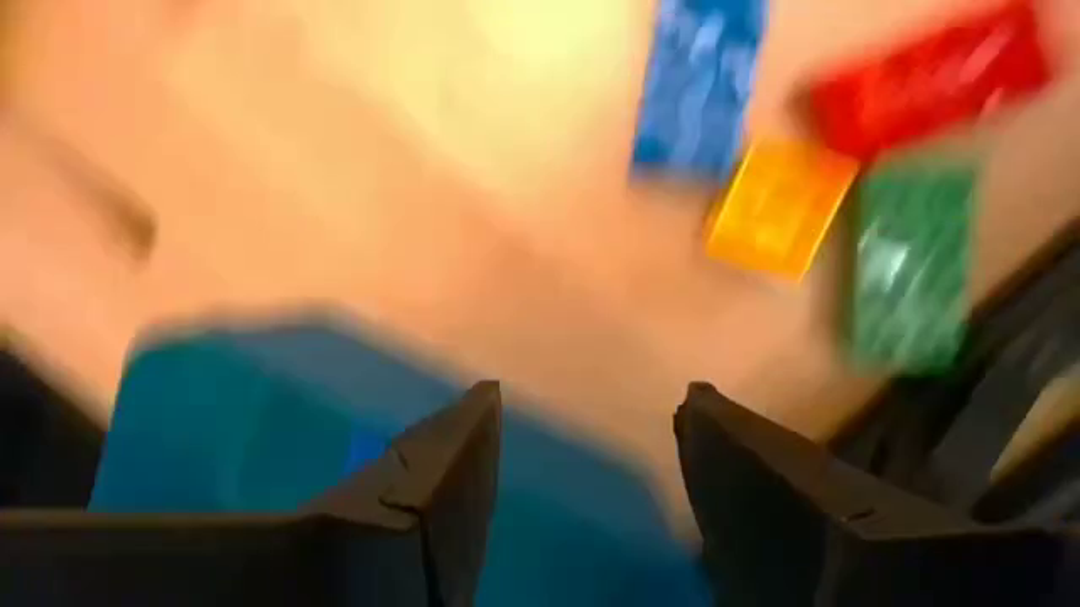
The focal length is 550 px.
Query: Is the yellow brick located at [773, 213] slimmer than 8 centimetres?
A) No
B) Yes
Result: B
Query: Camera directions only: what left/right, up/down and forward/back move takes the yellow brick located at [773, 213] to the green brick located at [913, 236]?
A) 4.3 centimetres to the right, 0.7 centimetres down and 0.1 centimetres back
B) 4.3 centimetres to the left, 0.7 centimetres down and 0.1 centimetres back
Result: A
